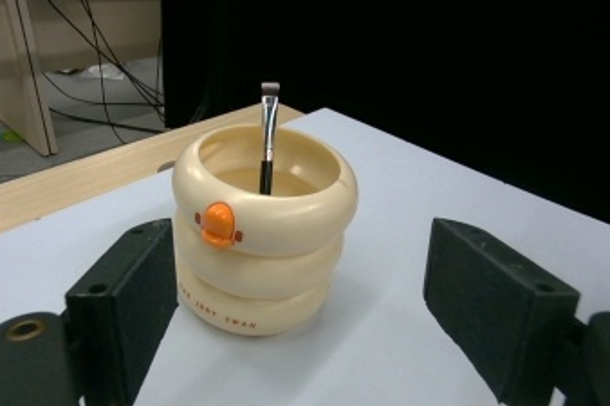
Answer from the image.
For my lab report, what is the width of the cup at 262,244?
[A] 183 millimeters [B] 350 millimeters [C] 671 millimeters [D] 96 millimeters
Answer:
[D] 96 millimeters
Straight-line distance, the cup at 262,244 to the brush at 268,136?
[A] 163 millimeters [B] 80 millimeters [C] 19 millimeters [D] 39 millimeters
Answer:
[B] 80 millimeters
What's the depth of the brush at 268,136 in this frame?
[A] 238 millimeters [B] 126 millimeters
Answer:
[A] 238 millimeters
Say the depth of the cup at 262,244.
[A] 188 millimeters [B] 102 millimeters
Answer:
[A] 188 millimeters
